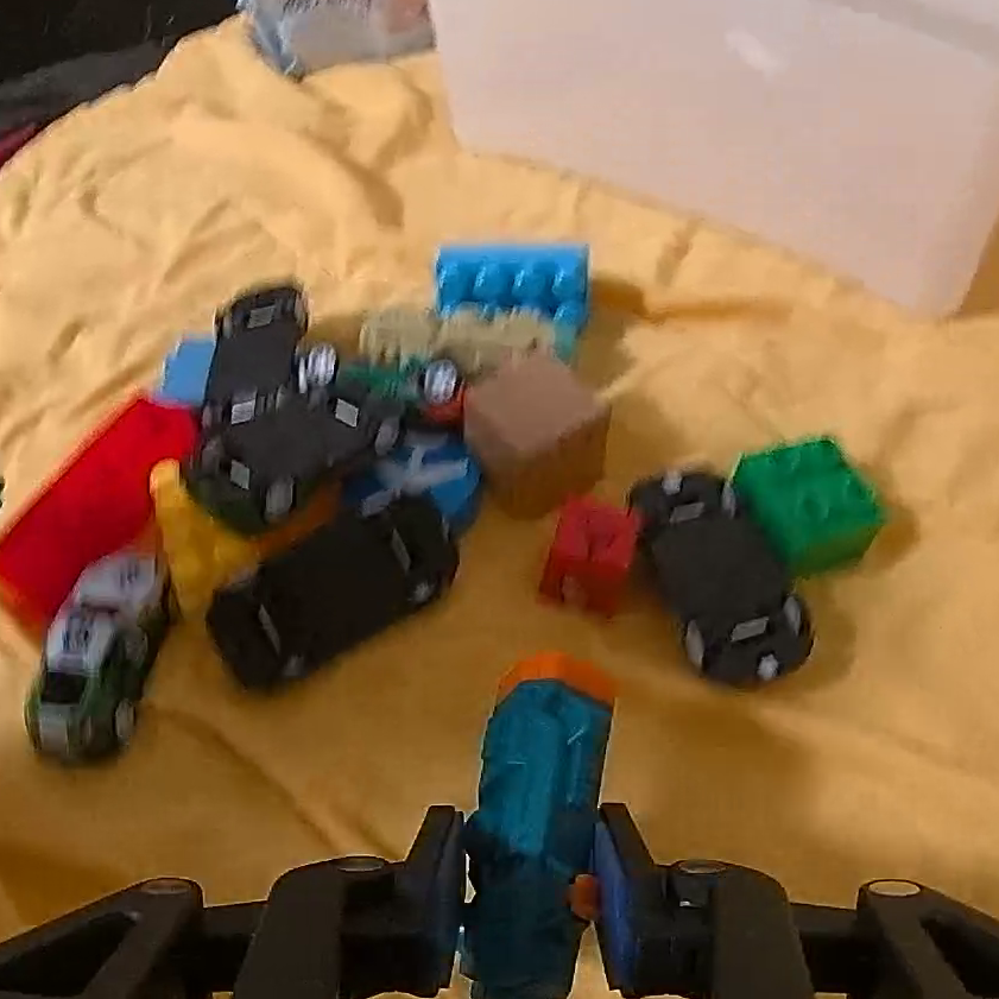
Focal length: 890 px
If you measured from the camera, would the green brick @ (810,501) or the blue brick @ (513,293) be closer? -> the green brick
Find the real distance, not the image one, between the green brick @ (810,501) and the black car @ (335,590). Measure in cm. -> 12.2 cm
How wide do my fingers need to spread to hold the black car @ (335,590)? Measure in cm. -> 3.1 cm
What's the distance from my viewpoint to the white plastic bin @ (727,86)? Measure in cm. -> 26.4 cm
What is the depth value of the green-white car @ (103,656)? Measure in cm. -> 20.4 cm
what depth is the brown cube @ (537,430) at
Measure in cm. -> 22.7 cm
